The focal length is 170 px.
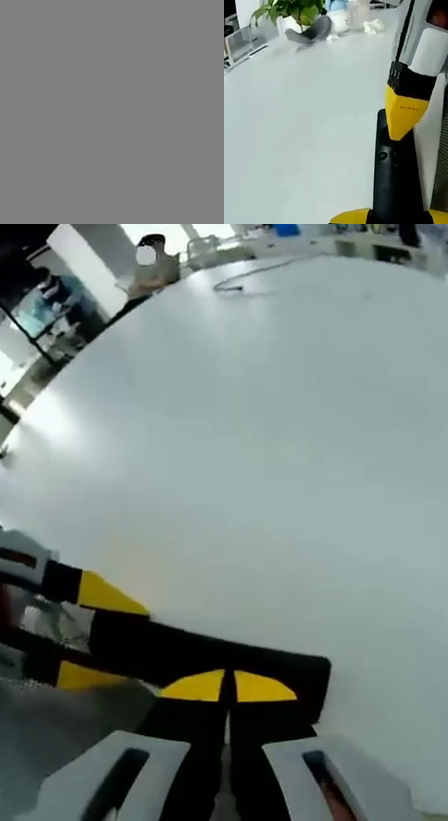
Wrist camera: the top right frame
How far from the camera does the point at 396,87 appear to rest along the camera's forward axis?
0.105 metres

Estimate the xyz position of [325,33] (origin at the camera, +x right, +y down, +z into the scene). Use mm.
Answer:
(-60, -279, 586)

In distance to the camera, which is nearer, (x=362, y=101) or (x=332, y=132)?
(x=332, y=132)

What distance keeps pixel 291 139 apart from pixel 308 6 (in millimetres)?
541

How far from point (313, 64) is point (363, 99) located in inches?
8.39

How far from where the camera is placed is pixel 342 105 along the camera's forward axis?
23.7 centimetres

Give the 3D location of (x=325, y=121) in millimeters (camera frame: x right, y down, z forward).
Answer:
(-14, 12, 222)

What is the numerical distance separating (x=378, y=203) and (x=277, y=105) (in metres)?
0.244

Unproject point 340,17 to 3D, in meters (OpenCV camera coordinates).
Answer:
(-0.012, -0.346, 0.575)

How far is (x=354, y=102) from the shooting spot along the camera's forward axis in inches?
9.27

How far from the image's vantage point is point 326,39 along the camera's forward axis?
0.582 metres

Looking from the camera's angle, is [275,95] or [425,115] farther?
[275,95]

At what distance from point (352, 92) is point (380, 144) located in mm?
127

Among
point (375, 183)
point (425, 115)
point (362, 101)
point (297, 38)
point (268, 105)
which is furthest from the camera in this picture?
point (297, 38)

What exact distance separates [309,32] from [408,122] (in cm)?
61.6

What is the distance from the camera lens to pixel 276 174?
178 millimetres

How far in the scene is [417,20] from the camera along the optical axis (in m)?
0.078

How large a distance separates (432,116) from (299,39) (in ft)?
1.630

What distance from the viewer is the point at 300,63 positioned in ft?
1.424

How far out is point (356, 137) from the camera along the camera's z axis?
18.5 cm

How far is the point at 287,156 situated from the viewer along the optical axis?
0.632 feet

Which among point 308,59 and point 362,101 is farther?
point 308,59

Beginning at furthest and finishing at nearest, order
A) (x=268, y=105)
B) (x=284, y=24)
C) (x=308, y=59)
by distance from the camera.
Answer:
(x=284, y=24)
(x=308, y=59)
(x=268, y=105)
